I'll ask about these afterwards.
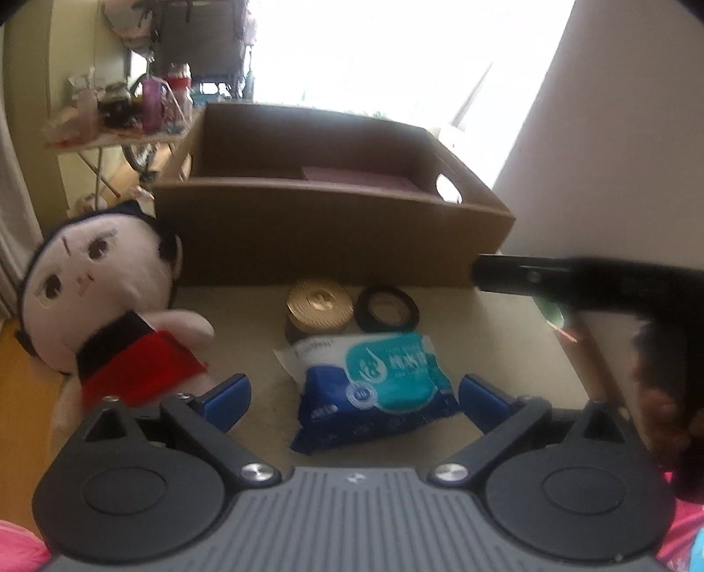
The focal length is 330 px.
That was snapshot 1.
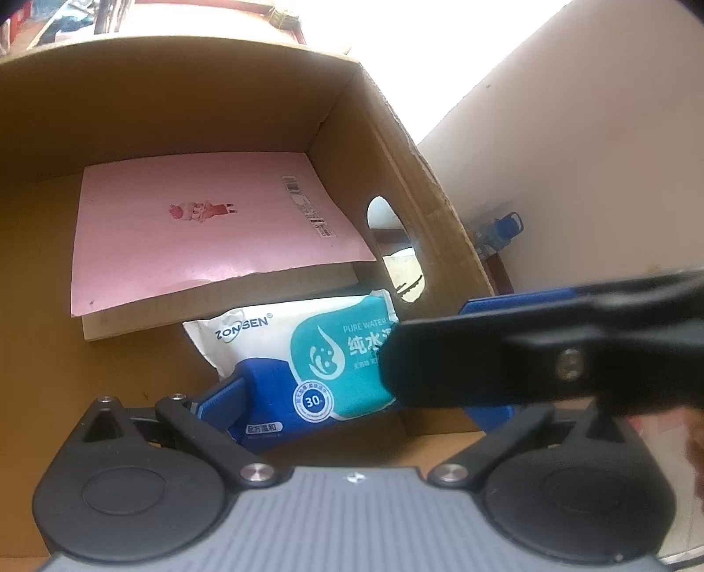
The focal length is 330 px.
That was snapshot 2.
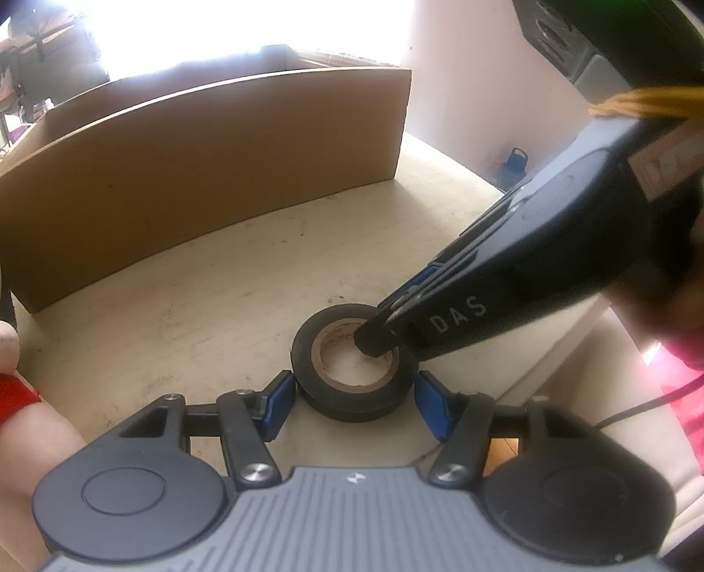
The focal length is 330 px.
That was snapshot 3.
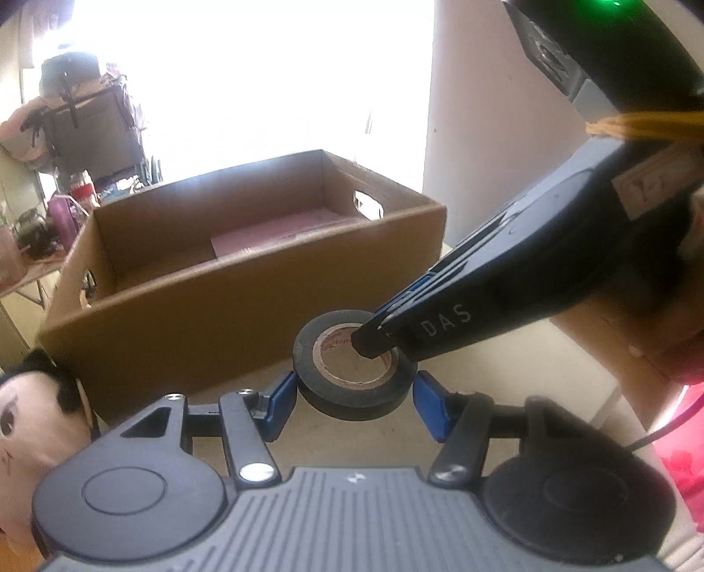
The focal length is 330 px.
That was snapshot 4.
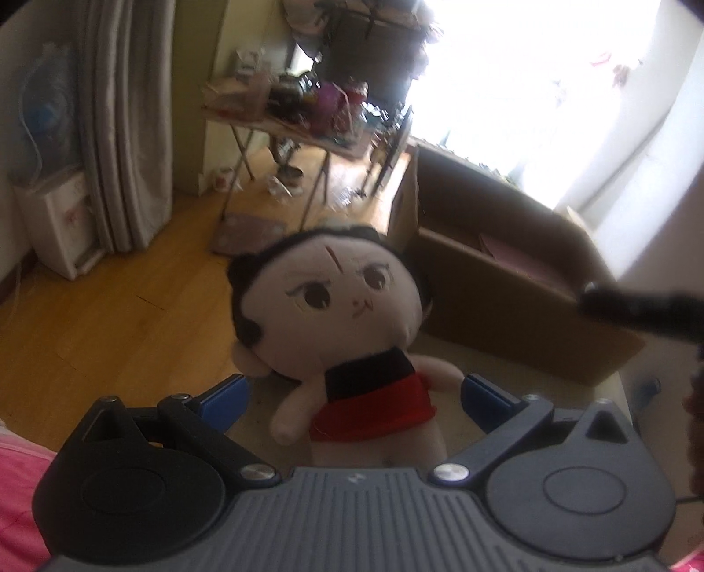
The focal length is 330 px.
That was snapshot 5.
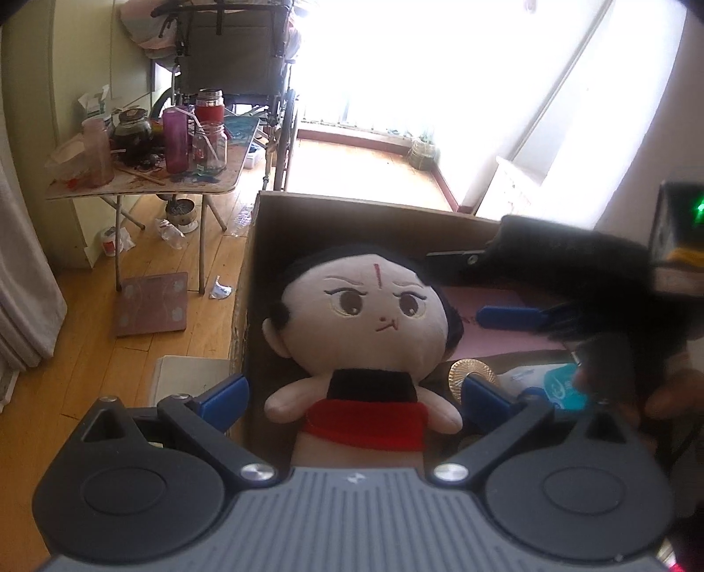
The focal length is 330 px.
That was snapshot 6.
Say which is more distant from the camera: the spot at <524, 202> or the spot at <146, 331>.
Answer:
spot at <524, 202>
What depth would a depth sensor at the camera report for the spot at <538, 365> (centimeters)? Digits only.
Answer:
29.2
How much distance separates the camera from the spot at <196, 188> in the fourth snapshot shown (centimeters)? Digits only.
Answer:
39.6
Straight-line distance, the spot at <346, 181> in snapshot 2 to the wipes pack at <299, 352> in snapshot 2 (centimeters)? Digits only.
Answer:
16.3
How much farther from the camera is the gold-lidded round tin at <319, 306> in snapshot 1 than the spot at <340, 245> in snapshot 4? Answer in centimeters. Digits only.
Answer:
4.9
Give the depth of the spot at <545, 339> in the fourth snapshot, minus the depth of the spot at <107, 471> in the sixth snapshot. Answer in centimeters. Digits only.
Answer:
26.4
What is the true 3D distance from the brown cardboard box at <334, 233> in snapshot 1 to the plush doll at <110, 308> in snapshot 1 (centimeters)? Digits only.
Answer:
20.9
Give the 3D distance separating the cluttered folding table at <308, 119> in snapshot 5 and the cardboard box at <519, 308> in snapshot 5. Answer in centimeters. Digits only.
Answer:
93.5
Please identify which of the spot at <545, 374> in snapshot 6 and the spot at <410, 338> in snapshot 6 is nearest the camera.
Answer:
spot at <410, 338> in snapshot 6
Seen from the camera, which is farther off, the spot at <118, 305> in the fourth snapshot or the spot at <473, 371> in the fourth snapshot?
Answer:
spot at <473, 371> in the fourth snapshot
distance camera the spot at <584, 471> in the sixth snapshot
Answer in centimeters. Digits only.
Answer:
5.1
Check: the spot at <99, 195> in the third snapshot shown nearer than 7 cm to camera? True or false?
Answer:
False.
